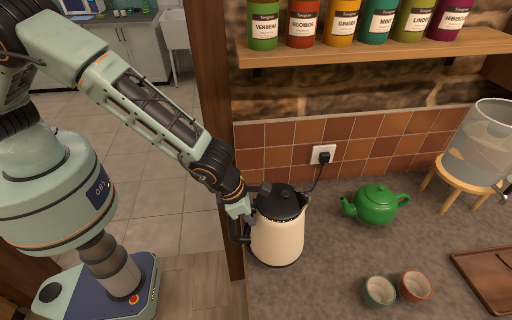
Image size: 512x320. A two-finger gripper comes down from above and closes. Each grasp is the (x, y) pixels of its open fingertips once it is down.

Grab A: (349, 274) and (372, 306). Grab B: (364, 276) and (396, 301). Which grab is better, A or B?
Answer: B

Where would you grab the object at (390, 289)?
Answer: [[360, 283], [390, 311]]

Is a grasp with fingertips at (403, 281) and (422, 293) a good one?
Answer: No

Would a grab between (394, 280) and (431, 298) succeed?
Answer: Yes

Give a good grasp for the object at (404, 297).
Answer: [[397, 274], [429, 304]]

